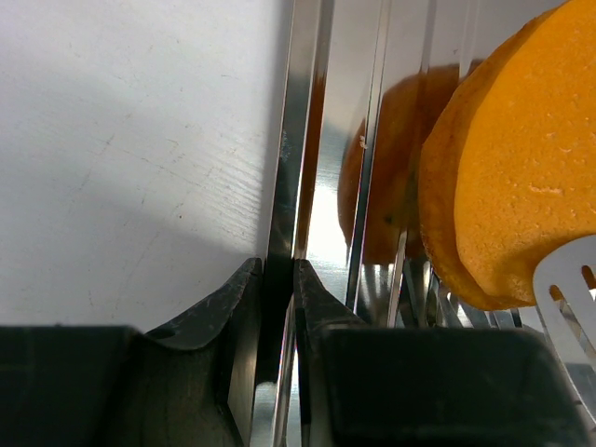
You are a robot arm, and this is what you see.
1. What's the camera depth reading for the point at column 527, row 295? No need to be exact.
~12 centimetres
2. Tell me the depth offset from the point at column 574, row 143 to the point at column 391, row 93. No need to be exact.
~4 centimetres
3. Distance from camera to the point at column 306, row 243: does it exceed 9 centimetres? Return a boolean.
true
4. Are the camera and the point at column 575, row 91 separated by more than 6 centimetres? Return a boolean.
true
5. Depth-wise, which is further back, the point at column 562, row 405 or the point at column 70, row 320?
the point at column 70, row 320
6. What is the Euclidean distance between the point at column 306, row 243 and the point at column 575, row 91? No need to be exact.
~11 centimetres
